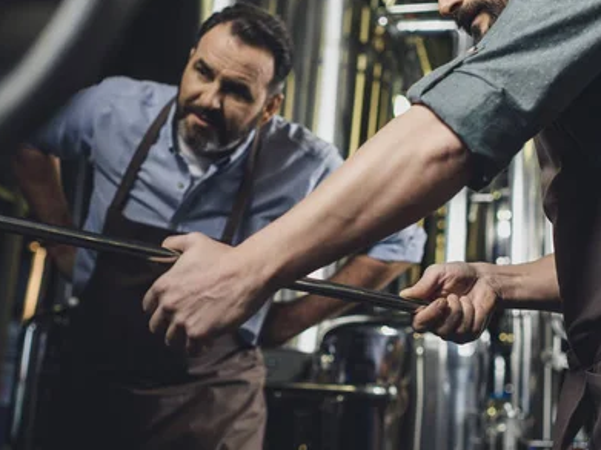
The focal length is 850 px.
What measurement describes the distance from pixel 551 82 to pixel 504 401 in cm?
228

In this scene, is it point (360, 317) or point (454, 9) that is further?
point (360, 317)

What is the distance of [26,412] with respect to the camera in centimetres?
277

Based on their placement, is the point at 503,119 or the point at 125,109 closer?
the point at 503,119

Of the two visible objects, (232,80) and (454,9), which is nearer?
(454,9)

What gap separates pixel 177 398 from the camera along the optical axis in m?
2.20

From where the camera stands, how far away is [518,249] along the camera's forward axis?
3.82 meters

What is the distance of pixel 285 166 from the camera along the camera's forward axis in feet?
8.49

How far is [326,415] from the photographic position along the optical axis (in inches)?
113

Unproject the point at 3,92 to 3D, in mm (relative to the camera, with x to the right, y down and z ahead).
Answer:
(-179, -80, 514)

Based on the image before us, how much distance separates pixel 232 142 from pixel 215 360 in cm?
70

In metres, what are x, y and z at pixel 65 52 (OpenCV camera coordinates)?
(-0.14, -0.10, 0.51)

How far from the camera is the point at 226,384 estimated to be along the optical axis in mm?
2262

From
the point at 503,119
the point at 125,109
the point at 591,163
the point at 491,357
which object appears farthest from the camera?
the point at 491,357

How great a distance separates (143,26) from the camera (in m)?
3.81

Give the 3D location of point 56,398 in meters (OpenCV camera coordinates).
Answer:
(-0.68, 0.48, 2.36)

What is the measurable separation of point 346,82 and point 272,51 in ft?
3.70

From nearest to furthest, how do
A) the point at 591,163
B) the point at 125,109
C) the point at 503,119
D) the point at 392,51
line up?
the point at 503,119 < the point at 591,163 < the point at 125,109 < the point at 392,51

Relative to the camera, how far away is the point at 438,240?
4.05 m

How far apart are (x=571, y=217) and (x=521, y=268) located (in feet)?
1.26

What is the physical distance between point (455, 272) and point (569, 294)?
31 cm

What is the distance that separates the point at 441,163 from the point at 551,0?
0.26 metres

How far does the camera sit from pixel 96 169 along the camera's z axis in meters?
2.56
